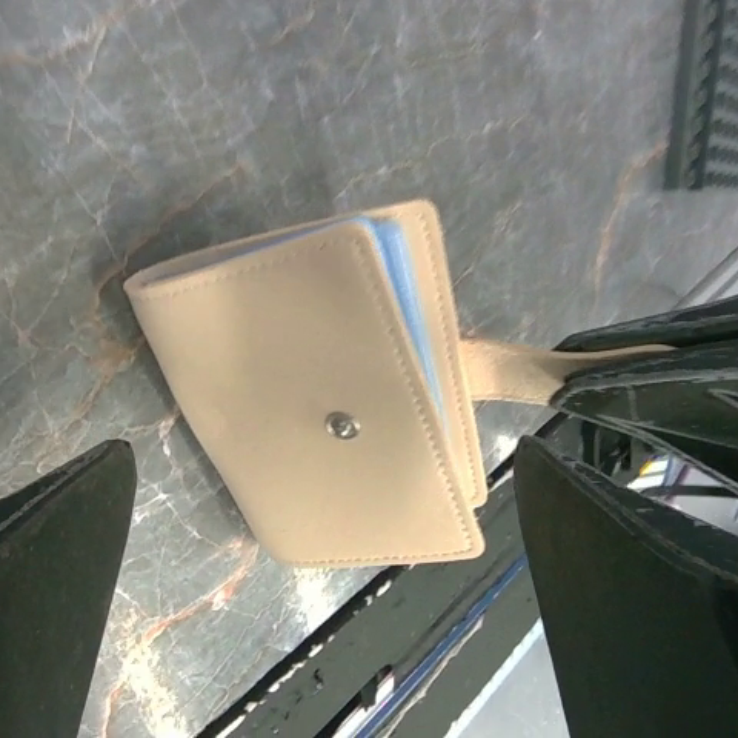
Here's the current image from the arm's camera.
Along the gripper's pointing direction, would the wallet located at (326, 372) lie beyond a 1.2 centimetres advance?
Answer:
yes
